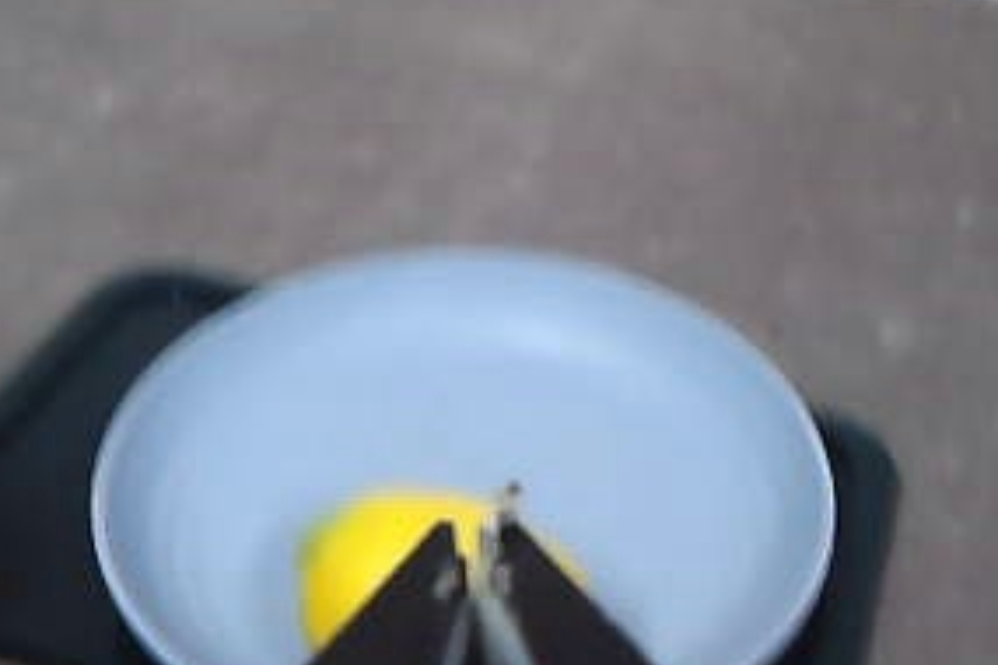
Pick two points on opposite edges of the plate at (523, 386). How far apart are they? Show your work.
True size ≈ 19.9 cm
Edges: (91, 492), (826, 470)
Size in pixels = √((826 - 91)² + (492 - 470)²) = 735 px
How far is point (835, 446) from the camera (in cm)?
47.9
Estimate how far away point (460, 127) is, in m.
0.64
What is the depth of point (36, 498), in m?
0.46
